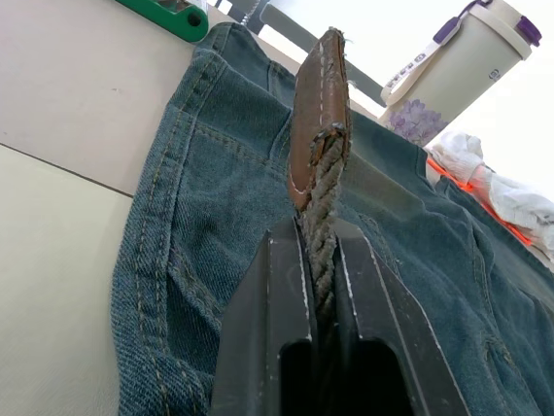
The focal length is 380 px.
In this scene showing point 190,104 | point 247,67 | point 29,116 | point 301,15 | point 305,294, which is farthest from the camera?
point 301,15

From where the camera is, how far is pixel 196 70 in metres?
0.239

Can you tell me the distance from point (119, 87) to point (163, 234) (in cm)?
11.2

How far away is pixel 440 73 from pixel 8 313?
0.434 meters

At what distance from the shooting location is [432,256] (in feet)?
0.915

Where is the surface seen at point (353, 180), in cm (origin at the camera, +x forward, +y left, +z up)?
(28.2, -5.6, 2.0)

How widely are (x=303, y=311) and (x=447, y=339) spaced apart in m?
0.180

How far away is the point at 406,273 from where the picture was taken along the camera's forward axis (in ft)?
0.781

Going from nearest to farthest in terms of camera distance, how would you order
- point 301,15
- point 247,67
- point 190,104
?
point 190,104 < point 247,67 < point 301,15

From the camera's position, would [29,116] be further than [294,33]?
No

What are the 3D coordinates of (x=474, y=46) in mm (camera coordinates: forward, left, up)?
(395, -207, 169)

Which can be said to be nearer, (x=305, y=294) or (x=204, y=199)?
(x=305, y=294)

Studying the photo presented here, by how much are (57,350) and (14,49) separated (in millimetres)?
148

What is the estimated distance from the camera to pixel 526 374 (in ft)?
0.762

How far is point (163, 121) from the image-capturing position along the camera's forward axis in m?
0.200

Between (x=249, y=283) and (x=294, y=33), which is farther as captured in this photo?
(x=294, y=33)

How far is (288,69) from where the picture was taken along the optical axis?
42.1 centimetres

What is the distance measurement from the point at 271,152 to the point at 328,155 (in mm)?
170

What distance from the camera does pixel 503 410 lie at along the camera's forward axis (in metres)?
0.185

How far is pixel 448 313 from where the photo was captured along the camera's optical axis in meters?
0.228

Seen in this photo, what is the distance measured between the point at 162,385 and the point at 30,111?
0.130 meters

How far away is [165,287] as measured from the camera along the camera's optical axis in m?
0.124

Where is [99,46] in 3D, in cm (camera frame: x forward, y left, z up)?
(22.4, 10.5, 9.5)
